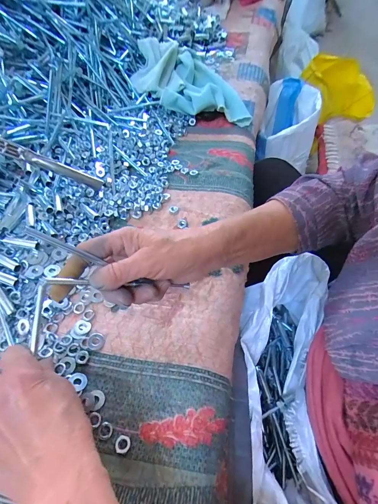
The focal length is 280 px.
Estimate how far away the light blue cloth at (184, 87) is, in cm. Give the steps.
Endpoints: (140, 52), (250, 114)
Actual size ≈ 25.4 cm
Apparent size = √((250 − 140)² + (114 − 52)²) = 126 px
Distance = focal length × actual size ÷ apparent size = 280 × 25.4 ÷ 126 = 56.4 cm
